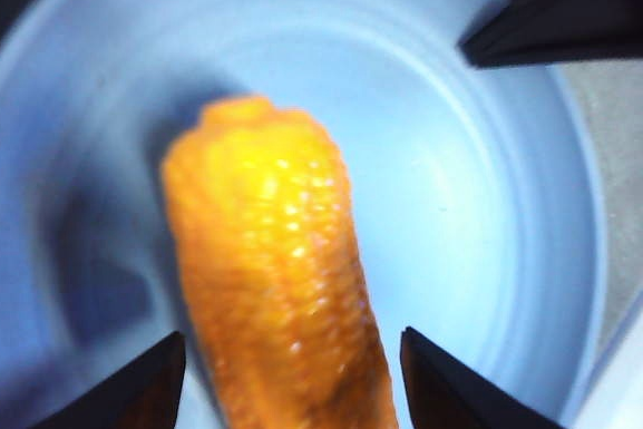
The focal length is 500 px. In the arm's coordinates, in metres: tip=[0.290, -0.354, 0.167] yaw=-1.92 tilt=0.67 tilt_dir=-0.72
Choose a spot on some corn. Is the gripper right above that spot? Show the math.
Corn: pixel (276, 311)
Where the gripper would land: (293, 344)
Gap right in the picture ≈ -0.004 m
Gap up in the picture ≈ 0.008 m
Picture right, in the arm's axes = (cos(yaw), sin(yaw)) = (cos(-1.92), sin(-1.92)) = (-0.342, -0.940)
Picture up, in the arm's axes = (-sin(yaw), cos(yaw)) = (0.940, -0.342)
Move = gap right × picture right + gap up × picture up = -0.004 × (-0.342, -0.940) + 0.008 × (0.940, -0.342) = (0.009, 0.001) m
Goal = tip + move = (0.290, -0.354) + (0.009, 0.001) = (0.299, -0.353) m
Distance to move = √(0.009² + 0.001²) = 0.009 m
Lined up (within 0.02 m)? 0.009 < 0.02, so yes
